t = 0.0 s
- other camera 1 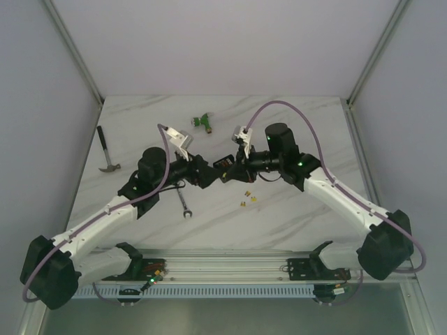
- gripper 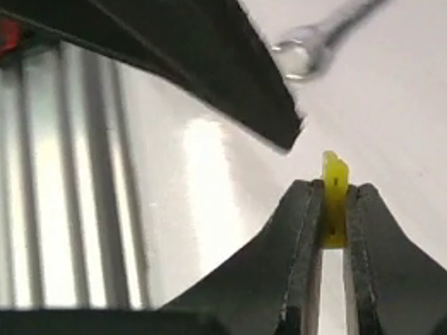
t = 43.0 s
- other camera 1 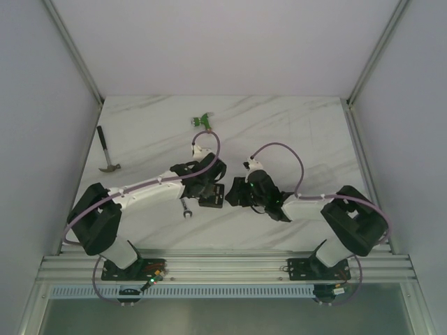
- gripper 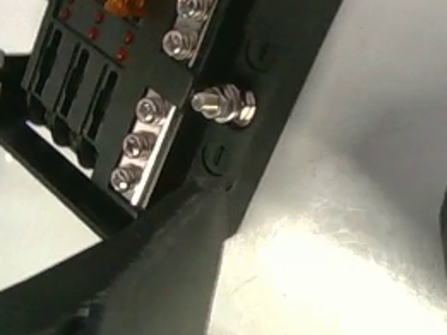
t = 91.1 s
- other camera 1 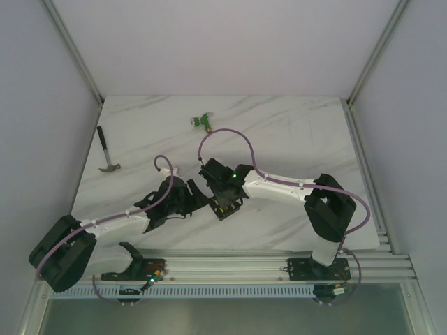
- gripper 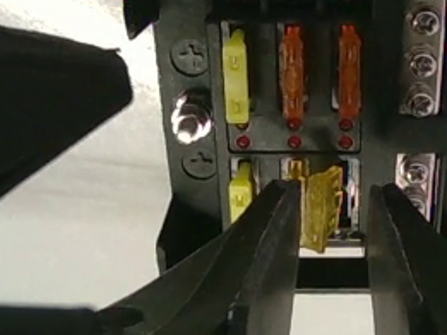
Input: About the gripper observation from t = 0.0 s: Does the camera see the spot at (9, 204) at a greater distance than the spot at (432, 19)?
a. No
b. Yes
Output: b
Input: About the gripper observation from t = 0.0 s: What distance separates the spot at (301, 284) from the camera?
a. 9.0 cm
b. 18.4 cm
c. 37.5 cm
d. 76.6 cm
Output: a
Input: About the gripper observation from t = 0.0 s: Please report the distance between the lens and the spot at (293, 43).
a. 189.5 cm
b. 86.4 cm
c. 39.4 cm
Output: c
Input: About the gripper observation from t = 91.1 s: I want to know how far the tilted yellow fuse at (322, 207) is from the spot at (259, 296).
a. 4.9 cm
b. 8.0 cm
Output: b
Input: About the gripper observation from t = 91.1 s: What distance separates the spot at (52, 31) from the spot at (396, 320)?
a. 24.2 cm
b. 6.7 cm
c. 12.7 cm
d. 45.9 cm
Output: c
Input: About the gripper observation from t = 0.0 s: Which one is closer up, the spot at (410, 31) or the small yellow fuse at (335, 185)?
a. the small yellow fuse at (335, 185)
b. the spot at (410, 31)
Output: a
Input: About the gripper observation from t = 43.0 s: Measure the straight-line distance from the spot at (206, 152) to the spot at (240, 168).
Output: 1.1 cm
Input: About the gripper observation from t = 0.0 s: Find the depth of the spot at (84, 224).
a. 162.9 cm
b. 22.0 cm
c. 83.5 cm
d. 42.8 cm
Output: d
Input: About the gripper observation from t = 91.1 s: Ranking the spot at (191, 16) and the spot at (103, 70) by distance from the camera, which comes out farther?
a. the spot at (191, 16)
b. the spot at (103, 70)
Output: a
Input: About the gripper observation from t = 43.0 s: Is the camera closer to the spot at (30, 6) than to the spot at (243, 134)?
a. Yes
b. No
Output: b
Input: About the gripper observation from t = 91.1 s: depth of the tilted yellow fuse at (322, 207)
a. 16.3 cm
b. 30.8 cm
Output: a
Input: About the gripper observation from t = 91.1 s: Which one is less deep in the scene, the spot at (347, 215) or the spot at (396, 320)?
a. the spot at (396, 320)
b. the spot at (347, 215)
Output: a
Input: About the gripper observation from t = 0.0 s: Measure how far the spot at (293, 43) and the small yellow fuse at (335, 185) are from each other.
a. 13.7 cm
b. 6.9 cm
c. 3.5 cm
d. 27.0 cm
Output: d
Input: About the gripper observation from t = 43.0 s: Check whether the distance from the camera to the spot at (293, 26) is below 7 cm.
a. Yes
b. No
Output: b
